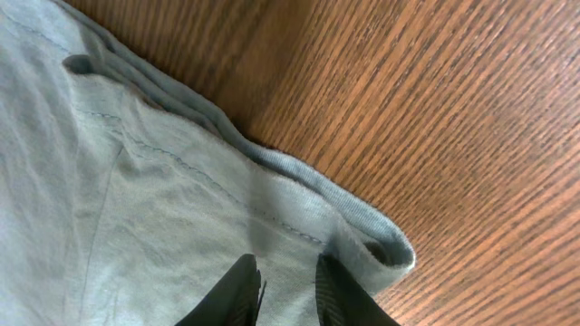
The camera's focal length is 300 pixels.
- The fabric located at (143, 195) sits on which side of the fingers, left or right?
= left
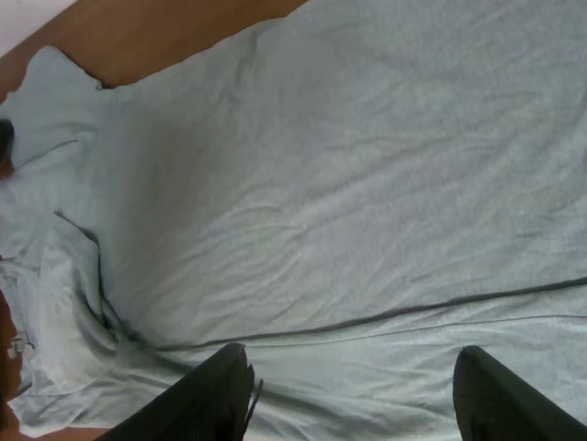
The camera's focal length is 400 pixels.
- The fabric located at (367, 196) sits on which side of the fingers, left or right?
= right
